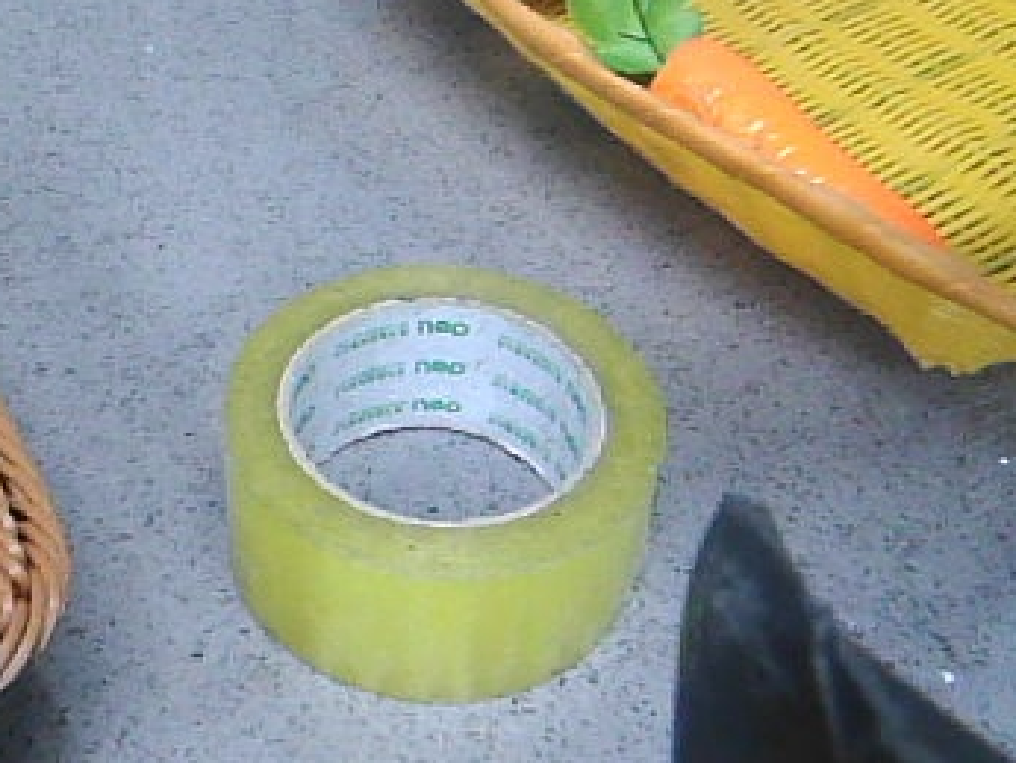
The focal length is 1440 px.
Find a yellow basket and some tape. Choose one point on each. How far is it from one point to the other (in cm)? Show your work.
Yellow basket: pixel (993, 69), depth ≈ 56.0 cm
Tape: pixel (410, 608), depth ≈ 32.9 cm
Gap across the image ≈ 28.5 cm
Depth gap = 56.0 - 32.9 = 23.1 cm
Distance = √(gap across the image² + depth gap²) = √(28.5² + 23.1²) = 36.7 cm
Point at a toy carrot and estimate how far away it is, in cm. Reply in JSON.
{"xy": [640, 25], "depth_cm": 51.5}
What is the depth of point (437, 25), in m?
0.590
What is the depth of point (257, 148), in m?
0.524
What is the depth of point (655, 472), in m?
0.345
